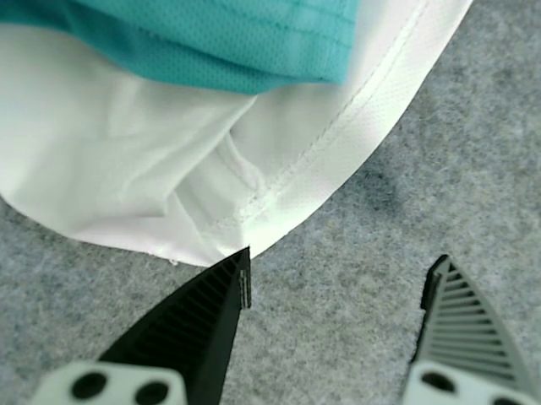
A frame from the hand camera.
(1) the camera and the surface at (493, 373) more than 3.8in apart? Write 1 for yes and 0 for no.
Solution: 0
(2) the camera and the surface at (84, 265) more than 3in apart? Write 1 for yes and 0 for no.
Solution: 1
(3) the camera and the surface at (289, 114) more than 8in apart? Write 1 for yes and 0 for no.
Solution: 0
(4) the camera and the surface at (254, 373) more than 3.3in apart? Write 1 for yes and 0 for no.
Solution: 1
